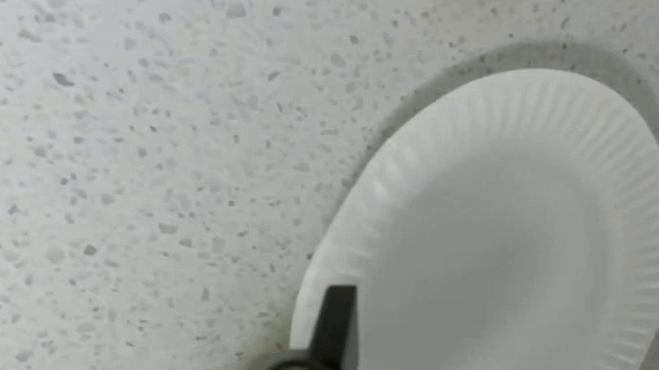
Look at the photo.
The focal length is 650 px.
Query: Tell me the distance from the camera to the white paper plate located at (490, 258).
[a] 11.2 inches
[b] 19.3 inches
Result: [a] 11.2 inches
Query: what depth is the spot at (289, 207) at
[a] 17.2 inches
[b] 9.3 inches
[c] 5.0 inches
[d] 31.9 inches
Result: [b] 9.3 inches
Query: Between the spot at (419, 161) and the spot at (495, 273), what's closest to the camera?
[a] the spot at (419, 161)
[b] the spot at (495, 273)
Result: [a] the spot at (419, 161)
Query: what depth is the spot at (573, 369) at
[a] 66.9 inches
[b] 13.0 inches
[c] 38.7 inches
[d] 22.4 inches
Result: [b] 13.0 inches
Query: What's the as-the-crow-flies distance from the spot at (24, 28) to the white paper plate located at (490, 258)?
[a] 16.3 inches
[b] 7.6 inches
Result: [b] 7.6 inches
